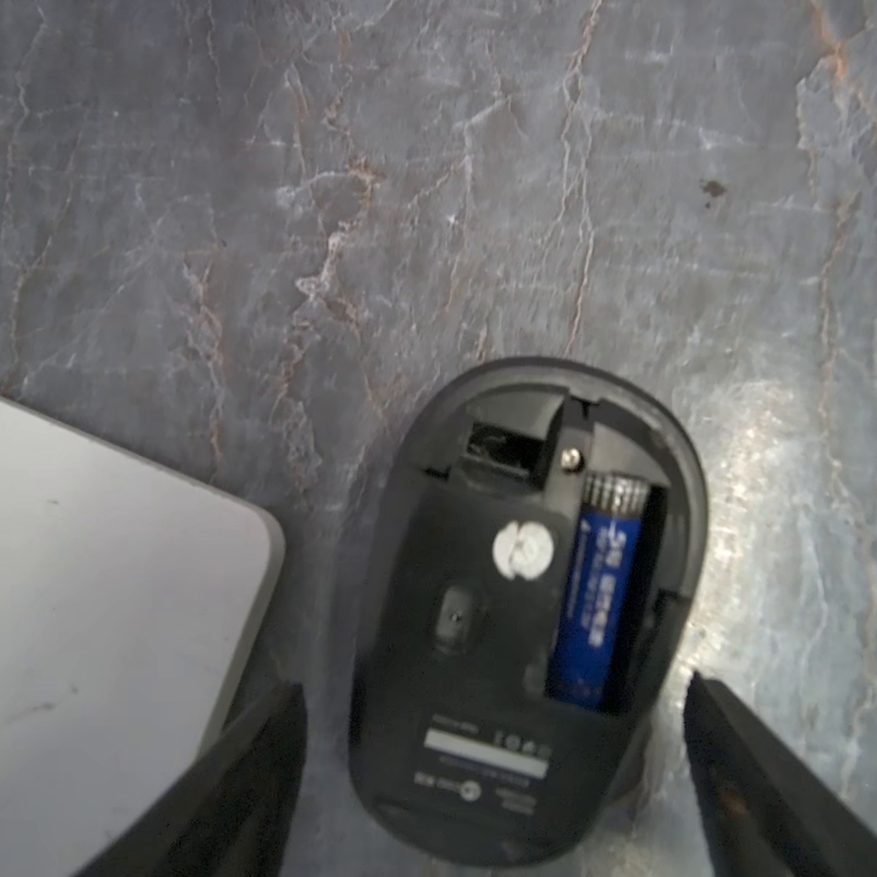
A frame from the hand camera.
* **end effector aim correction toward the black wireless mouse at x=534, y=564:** Right by 0.9 centimetres / up by 2.6 centimetres.
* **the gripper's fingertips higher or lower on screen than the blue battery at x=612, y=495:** Lower.
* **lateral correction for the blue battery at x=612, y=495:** Right by 2.4 centimetres.
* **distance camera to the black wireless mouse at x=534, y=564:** 9.2 centimetres.
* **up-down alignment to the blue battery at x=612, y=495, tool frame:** Up by 3.6 centimetres.
